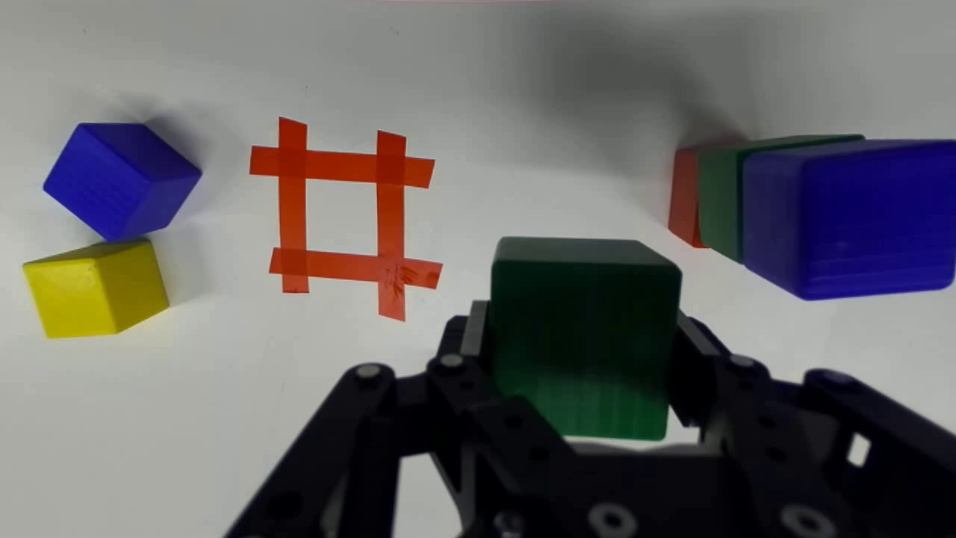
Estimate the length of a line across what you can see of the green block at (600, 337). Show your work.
Physical span ≈ 5.0 cm
Endpoints: (491, 332), (672, 341)
Span in the image = √((672 - 491)² + (341 - 332)²) = 181 px
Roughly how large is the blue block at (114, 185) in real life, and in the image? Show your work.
Physical span ≈ 6.8 cm
Endpoints: (85, 222), (155, 134)
Span in the image = √((155 - 85)² + (222 - 134)²) = 112 px
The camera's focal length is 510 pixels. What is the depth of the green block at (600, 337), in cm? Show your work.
Distance from the camera = focal length × physical span / span in the image = 510 × 5.0 / 181 = 14.1 cm
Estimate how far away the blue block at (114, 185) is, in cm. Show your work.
Distance from the camera = focal length × physical span / span in the image = 510 × 6.8 / 112 = 31.0 cm
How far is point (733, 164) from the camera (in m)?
0.22
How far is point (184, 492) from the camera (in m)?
0.41
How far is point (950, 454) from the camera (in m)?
0.10
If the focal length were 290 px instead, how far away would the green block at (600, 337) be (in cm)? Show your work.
Distance from the camera = focal length × physical span / span in the image = 290 × 5.0 / 181 = 8.0 cm
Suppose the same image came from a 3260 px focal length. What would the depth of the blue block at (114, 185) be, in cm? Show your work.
Distance from the camera = focal length × physical span / span in the image = 3260 × 6.8 / 112 = 197.9 cm
